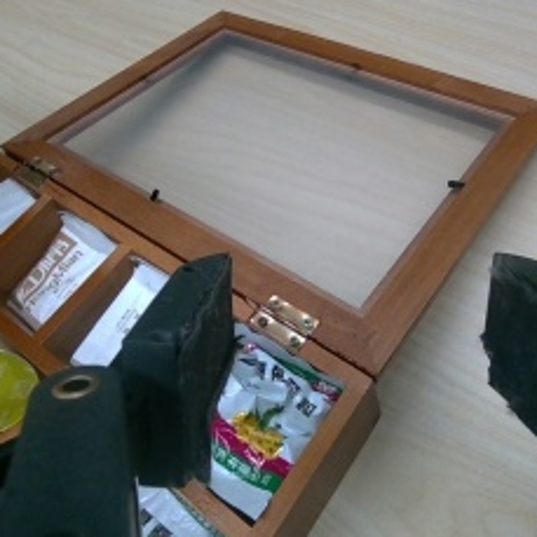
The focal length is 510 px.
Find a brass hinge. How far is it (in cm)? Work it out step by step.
Pixel: (287, 324)
Edge pixels: (272, 339), (294, 308)
Size in the image = sqrt((294 - 272)^2 + (339 - 308)^2) = 38 px
Real size: about 1.5 cm
Depth = focal length * real size / size in the image = 510 * 1.5 / 38 = 20.1 cm
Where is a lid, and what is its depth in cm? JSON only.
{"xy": [280, 148], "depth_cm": 32.1}
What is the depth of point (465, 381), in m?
0.228
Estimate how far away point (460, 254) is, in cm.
21.9
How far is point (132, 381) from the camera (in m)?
0.070
